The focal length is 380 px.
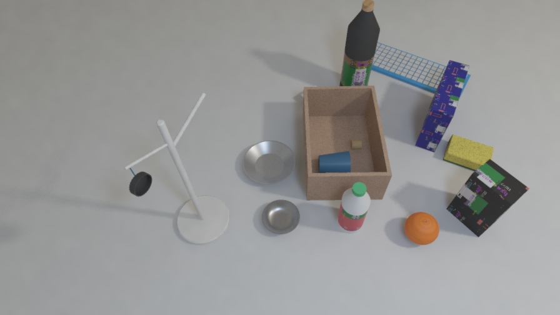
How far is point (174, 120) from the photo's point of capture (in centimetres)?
117.4

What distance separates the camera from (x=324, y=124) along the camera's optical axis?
114.6cm

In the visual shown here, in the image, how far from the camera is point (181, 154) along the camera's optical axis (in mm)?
1099

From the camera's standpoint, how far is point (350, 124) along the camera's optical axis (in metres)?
1.143

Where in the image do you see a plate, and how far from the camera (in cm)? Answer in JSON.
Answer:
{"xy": [269, 162], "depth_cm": 107.1}

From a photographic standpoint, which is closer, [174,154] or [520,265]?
[174,154]

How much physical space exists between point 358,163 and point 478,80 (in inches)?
21.16

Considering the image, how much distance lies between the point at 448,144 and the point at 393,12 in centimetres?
65.3

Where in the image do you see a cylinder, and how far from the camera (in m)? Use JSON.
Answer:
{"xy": [355, 144], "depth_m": 1.068}

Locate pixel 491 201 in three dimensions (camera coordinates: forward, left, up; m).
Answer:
(0.831, -0.466, -0.097)

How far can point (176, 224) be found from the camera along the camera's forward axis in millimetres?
962

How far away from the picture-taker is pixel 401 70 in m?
1.250

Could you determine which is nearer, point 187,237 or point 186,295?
point 186,295

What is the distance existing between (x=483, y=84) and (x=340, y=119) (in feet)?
1.620

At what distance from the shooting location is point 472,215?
2.973 feet

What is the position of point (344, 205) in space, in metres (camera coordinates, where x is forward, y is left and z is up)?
(0.857, -0.147, -0.109)

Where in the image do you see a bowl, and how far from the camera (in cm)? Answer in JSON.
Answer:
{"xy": [280, 217], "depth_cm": 97.3}

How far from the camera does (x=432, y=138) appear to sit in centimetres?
103.9

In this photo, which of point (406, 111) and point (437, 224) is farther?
point (406, 111)

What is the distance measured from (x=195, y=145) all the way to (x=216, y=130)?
0.080 metres

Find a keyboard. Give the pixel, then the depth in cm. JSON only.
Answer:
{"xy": [409, 68], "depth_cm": 125.4}
